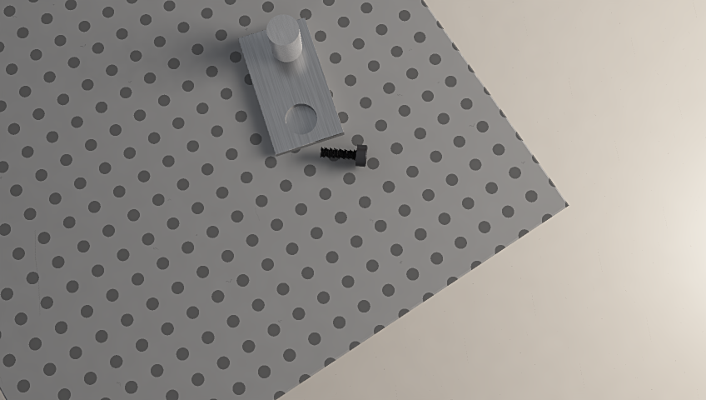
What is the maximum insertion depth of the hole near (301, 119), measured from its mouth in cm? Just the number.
0.8
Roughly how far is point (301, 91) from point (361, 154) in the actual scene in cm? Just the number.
9.7
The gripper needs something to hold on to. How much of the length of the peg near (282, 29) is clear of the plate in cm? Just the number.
4.8
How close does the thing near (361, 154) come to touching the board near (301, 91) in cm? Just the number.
0.8
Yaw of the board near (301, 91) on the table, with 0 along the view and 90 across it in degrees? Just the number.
19
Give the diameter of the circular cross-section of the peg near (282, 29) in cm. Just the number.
3.3
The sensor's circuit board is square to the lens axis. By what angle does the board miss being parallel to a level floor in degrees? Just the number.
10
